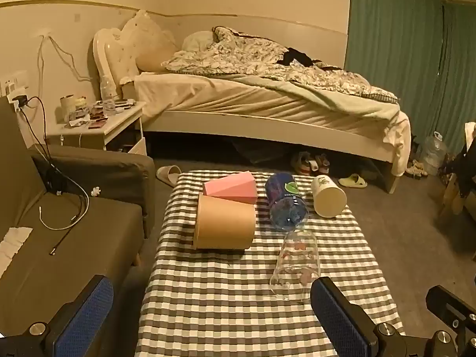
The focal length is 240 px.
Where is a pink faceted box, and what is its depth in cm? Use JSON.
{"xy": [234, 187], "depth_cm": 44.7}
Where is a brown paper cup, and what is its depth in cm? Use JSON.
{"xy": [225, 224], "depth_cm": 34.9}
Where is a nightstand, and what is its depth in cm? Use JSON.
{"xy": [81, 136], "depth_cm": 93.3}
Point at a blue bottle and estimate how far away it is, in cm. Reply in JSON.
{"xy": [286, 205], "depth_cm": 40.6}
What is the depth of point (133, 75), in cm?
143.4
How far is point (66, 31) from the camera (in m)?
0.852
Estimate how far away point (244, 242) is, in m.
0.361
